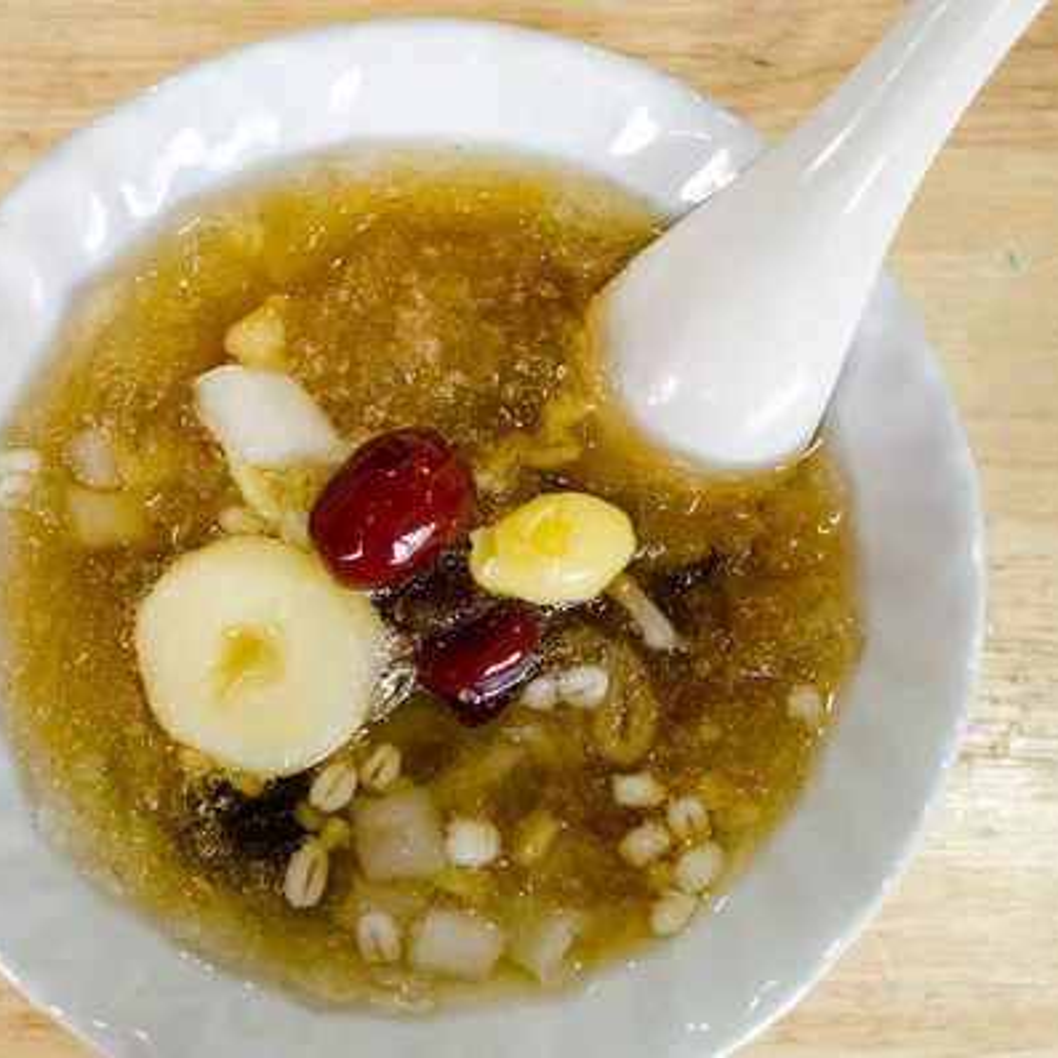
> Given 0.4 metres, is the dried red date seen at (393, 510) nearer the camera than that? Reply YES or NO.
YES.
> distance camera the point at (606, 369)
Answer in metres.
Roughly 0.292 metres.
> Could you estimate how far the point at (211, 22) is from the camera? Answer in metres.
Its depth is about 0.314 metres.
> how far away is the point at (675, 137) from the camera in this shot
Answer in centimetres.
The point at (675, 137) sits about 28.0 centimetres away.
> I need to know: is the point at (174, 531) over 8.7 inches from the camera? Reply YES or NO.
YES.
